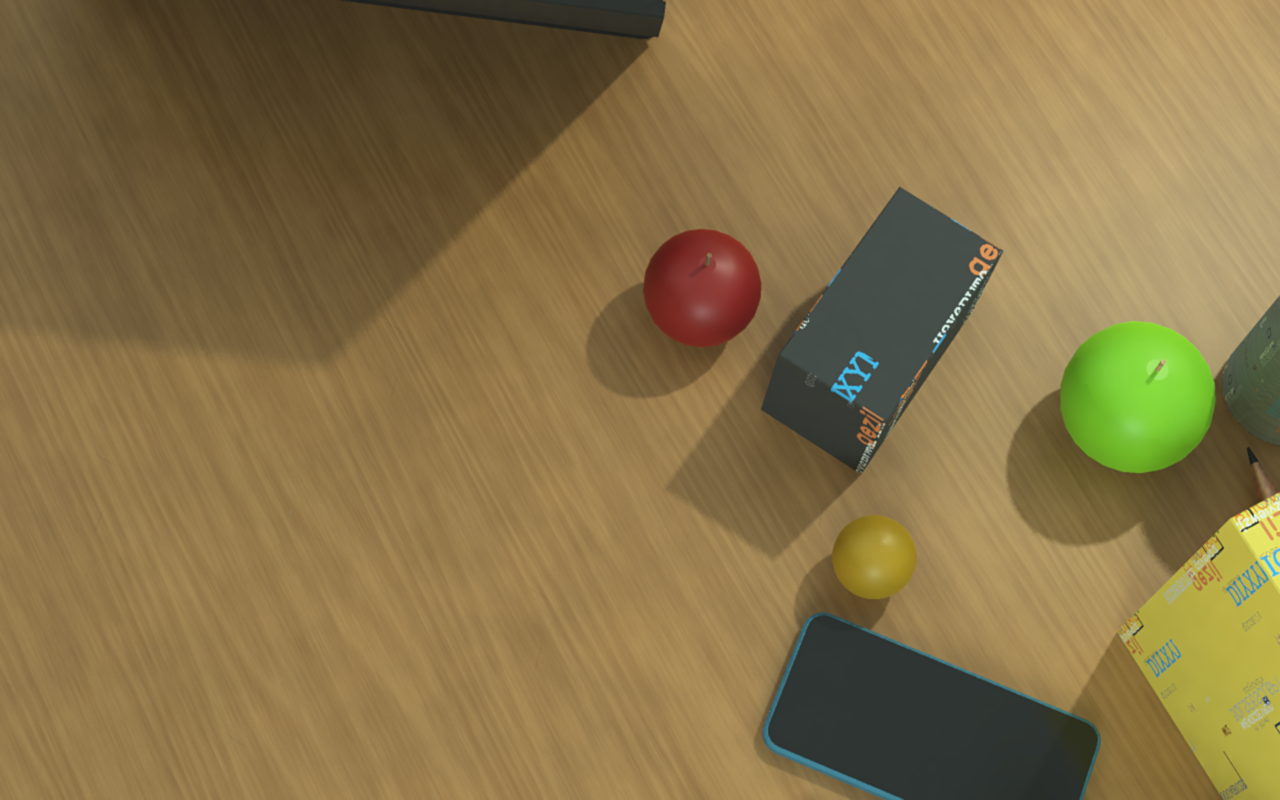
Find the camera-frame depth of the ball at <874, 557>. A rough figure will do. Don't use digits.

One hundred four centimetres

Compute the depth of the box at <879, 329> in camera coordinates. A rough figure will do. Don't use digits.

One hundred five centimetres

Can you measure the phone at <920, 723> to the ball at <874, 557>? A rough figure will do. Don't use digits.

Nine centimetres

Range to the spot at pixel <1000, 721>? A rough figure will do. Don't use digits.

One hundred five centimetres

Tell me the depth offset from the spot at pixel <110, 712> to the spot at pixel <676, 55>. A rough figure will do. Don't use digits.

Seventeen centimetres

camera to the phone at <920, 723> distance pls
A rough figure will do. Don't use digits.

One hundred five centimetres

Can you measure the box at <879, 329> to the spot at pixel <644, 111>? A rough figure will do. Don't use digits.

Twenty-one centimetres

